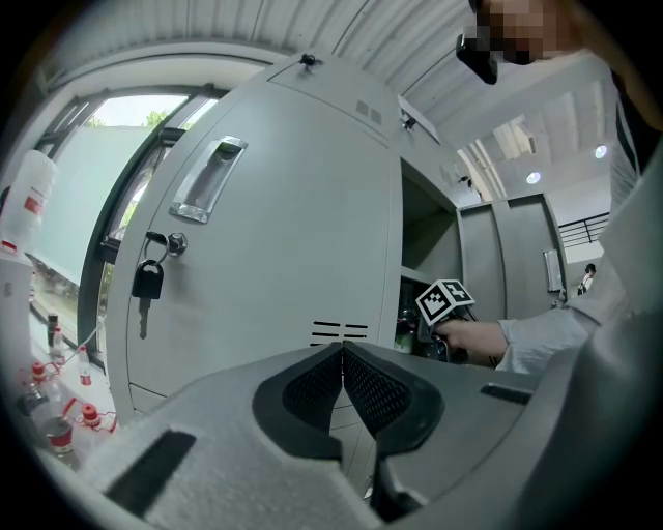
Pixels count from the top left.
Q1. Estimate depth: the closed door at (269, 239). Use a full sentence.
A1. The camera is separated from the closed door at (269, 239) by 140 mm.

Q2. For the point at (423, 314) and the point at (336, 232), which is farther from the camera? Use a full sentence.
A2. Looking at the point at (423, 314) and the point at (336, 232), the one further back is the point at (423, 314).

Q3. Please determine whether the point at (458, 182) is closer to the camera than the point at (362, 160). Return a boolean.
A3. False

